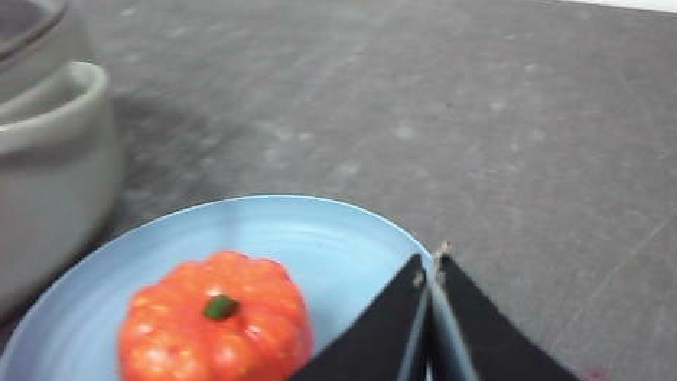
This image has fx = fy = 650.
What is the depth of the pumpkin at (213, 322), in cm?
25.5
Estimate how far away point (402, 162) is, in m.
0.465
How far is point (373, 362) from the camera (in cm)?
8.5
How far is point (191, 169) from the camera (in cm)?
45.1
